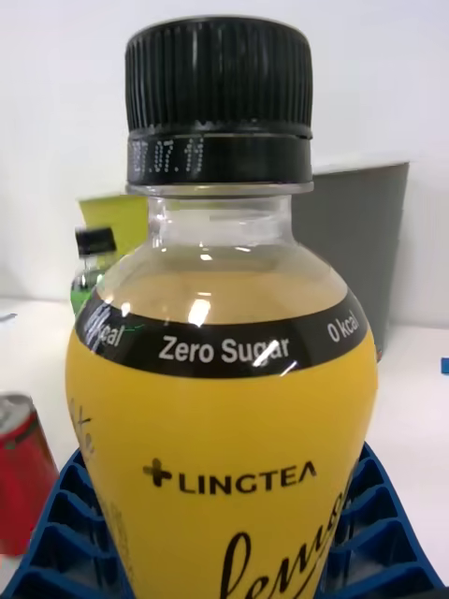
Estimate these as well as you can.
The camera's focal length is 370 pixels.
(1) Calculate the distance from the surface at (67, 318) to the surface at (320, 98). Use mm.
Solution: 579
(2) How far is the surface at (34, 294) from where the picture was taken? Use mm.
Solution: 869
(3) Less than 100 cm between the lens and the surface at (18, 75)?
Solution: Yep.
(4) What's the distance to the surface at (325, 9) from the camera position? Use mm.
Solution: 420
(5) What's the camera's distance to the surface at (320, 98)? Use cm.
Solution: 45.8
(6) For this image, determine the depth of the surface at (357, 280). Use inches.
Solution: 14.6
